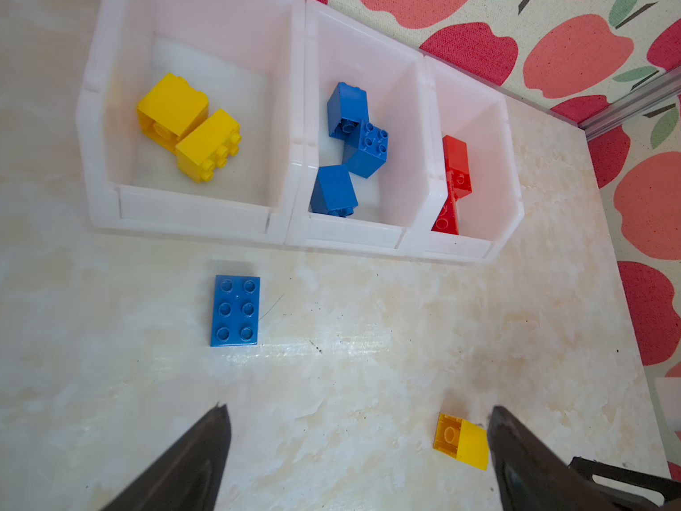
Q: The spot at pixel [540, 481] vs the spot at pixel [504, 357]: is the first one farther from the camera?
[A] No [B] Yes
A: [A] No
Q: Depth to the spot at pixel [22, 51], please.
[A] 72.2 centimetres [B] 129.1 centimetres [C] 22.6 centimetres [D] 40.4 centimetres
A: [C] 22.6 centimetres
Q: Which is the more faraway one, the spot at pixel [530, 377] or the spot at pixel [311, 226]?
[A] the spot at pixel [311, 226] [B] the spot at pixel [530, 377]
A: [B] the spot at pixel [530, 377]
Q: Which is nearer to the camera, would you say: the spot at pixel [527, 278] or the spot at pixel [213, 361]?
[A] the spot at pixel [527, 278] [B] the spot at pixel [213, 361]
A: [B] the spot at pixel [213, 361]
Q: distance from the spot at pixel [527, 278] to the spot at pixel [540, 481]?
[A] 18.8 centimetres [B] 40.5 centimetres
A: [B] 40.5 centimetres
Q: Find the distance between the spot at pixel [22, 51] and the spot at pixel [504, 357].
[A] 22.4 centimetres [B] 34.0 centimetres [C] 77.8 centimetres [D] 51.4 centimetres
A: [D] 51.4 centimetres
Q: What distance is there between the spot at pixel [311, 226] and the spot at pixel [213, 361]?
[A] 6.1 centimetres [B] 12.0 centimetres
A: [B] 12.0 centimetres
